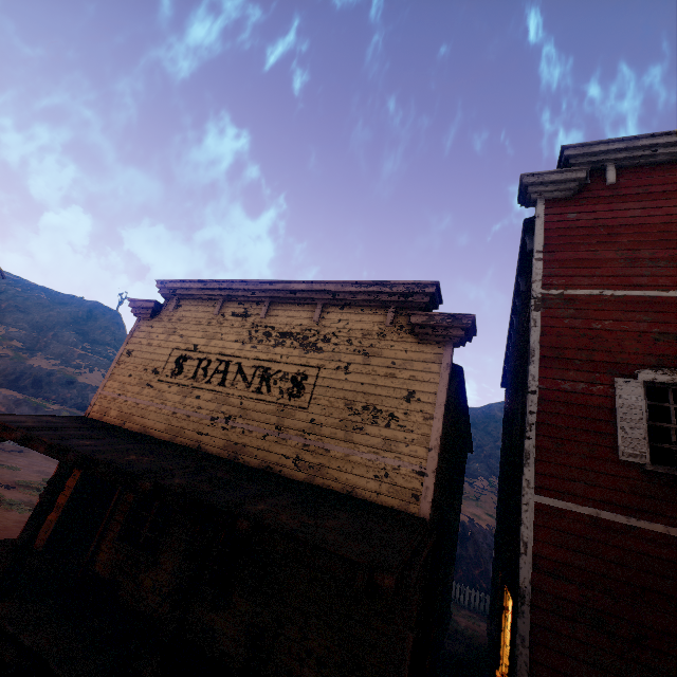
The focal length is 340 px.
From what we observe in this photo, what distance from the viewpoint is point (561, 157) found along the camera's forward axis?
27.0 ft

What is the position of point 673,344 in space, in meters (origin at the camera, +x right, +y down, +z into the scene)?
(5.75, 0.10, 5.81)

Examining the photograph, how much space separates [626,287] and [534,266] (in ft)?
5.36

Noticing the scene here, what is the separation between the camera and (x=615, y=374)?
19.4 feet

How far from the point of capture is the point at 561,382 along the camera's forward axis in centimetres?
615

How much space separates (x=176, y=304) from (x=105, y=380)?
3138 millimetres

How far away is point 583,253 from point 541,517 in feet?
17.3

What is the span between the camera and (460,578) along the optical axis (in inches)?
819

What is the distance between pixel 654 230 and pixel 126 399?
43.9 feet

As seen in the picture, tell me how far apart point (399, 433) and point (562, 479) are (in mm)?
2736

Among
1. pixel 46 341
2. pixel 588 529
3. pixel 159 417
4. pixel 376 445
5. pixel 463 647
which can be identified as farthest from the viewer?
pixel 46 341

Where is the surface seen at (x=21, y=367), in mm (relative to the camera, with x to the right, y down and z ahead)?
(-33489, 3075, 35781)

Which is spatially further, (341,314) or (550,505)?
(341,314)

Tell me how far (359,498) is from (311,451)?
1.38 m

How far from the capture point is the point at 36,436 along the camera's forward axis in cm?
690

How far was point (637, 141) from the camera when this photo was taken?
7.45 meters

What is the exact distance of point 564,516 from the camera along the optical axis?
5.29 metres

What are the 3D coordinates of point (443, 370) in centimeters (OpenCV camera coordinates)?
(213, 65, 686)

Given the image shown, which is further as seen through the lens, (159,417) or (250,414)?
(159,417)

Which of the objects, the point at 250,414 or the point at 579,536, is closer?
the point at 579,536

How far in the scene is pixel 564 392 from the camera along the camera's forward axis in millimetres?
6055

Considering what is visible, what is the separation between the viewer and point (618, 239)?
6.95m

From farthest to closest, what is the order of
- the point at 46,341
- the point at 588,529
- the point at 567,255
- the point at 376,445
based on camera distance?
the point at 46,341
the point at 567,255
the point at 376,445
the point at 588,529
